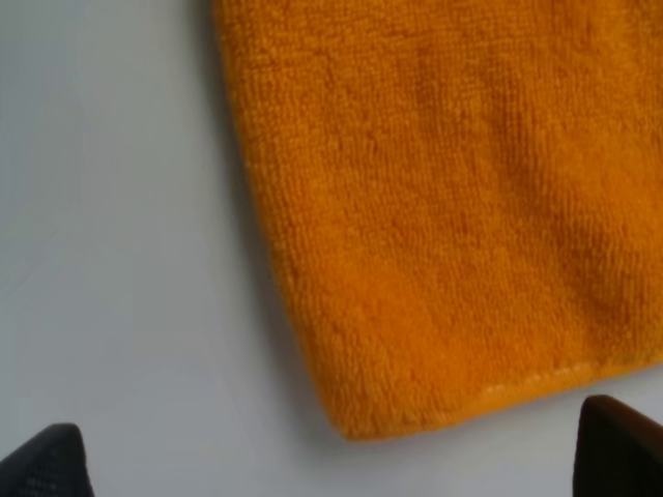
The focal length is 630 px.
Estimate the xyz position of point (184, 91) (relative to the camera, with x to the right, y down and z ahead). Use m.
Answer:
(-0.033, -0.036, 0.143)

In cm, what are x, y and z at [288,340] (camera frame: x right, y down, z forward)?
(-1.2, 2.3, 16.4)

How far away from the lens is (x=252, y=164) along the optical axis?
0.144 m

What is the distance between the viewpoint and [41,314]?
0.154m

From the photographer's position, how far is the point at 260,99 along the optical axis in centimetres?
13.9

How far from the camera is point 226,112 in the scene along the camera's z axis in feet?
0.476

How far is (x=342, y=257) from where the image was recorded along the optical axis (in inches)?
5.96

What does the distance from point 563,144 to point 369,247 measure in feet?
0.172

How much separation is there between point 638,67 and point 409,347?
0.283 feet

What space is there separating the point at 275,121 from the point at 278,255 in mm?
31

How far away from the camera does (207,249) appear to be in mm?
154

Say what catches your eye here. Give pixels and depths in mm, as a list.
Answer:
- towel [447, 207]: 154 mm
- table [104, 207]: 148 mm

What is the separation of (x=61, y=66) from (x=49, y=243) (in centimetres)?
4.1

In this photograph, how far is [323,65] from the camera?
140 millimetres

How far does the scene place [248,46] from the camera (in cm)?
13.5
